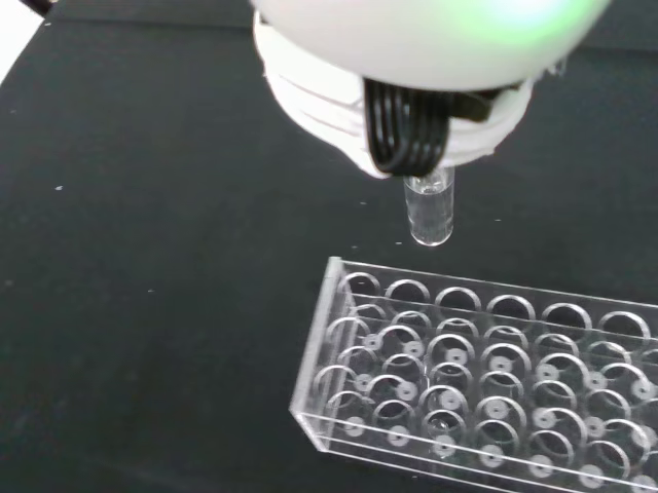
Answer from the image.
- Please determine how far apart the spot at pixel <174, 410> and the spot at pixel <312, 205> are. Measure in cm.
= 15.5
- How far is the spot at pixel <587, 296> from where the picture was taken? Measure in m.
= 0.357
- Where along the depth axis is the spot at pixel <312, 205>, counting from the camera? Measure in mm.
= 418
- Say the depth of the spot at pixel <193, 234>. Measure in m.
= 0.419
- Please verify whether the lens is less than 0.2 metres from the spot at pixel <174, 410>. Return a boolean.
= false
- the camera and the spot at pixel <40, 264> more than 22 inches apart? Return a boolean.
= false
